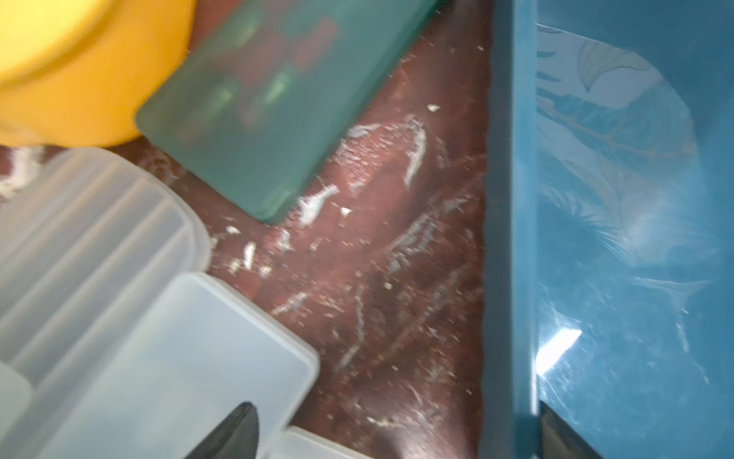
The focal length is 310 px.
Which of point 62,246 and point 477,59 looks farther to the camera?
point 477,59

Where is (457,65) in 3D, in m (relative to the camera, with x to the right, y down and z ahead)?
(0.054, -0.091, 0.185)

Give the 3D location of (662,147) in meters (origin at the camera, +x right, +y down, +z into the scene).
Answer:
(0.171, -0.044, 0.171)

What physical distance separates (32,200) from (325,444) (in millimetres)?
160

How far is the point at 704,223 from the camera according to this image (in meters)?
0.16

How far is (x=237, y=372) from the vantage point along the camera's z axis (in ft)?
0.43

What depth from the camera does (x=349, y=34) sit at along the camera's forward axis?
16.2 cm

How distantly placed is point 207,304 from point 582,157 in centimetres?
20.2

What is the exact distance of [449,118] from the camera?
7.02 inches

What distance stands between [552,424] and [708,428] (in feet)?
0.48

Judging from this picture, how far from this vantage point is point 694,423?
14.3cm

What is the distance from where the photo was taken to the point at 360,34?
16.2 centimetres

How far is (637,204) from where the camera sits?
0.540ft

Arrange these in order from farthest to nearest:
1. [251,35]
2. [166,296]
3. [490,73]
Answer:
[490,73], [251,35], [166,296]

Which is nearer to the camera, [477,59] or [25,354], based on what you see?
[25,354]

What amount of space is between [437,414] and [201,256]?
0.13 metres

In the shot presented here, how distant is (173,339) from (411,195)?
4.86 inches

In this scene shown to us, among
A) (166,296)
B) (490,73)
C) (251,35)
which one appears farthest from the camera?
(490,73)

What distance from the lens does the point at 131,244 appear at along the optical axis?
0.14m

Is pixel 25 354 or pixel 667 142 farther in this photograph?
pixel 667 142

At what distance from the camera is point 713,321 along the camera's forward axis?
0.500ft

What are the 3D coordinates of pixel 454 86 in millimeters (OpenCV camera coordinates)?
(52, -78, 182)
